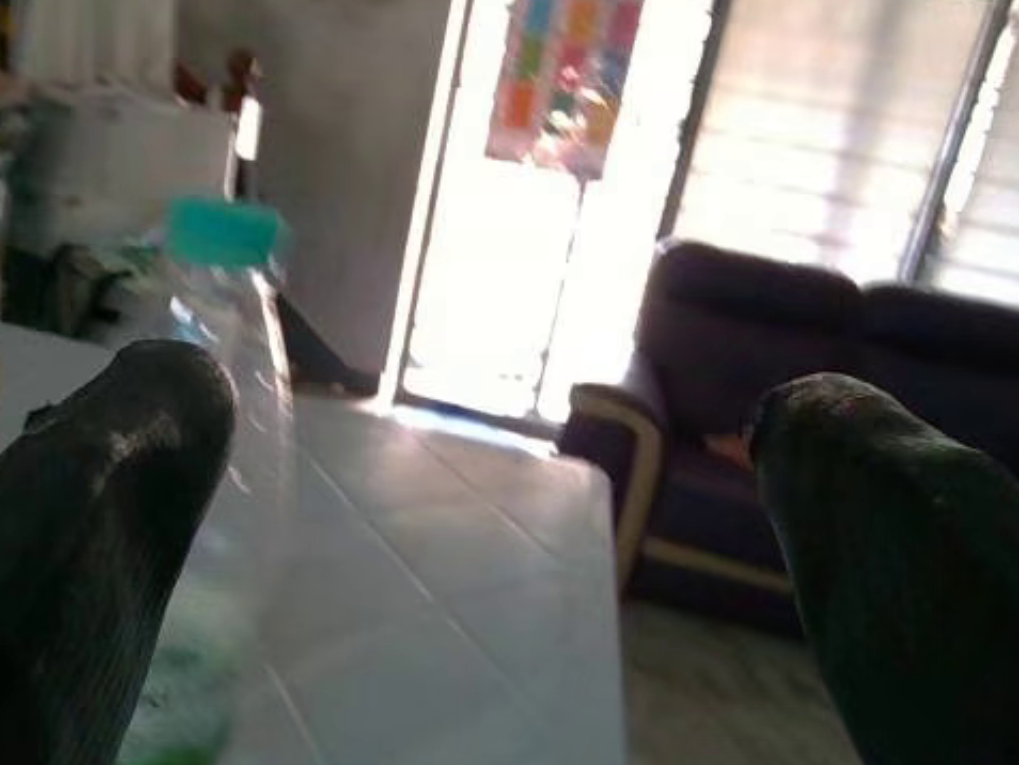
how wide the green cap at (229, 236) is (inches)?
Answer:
Maybe 0.6 inches.
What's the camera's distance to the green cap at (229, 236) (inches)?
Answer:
It's 8.1 inches away.
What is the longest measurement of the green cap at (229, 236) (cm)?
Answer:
Roughly 2.8 centimetres at its longest.
